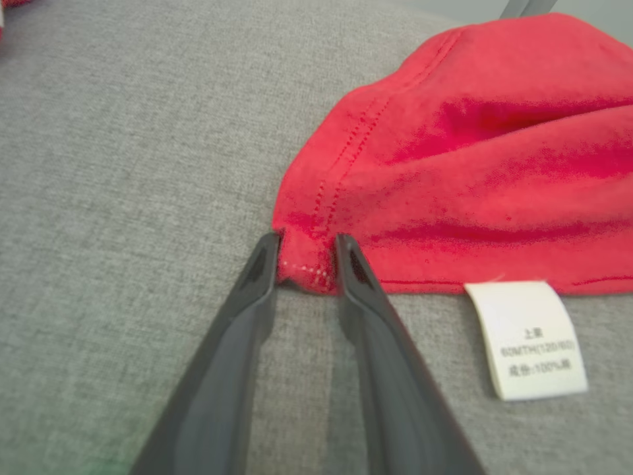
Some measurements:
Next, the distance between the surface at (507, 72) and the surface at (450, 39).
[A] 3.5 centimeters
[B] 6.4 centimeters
A
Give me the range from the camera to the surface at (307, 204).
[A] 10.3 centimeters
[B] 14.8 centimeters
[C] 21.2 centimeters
A
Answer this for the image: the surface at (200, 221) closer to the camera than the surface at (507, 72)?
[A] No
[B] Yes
B
